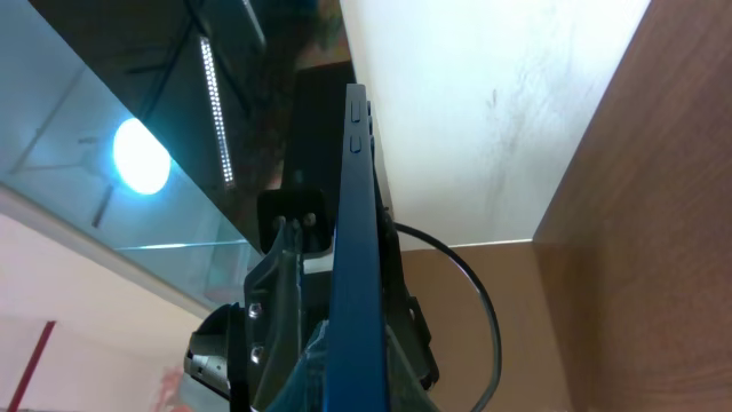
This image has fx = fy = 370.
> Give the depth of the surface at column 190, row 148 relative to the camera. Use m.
approximately 0.807 meters
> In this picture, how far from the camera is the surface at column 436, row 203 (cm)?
approximately 86.2 centimeters
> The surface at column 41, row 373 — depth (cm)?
approximately 180.5 centimeters
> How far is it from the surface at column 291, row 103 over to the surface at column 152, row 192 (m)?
approximately 0.538 meters
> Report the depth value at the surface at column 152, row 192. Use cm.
approximately 97.8 centimeters
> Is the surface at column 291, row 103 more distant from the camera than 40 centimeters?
yes
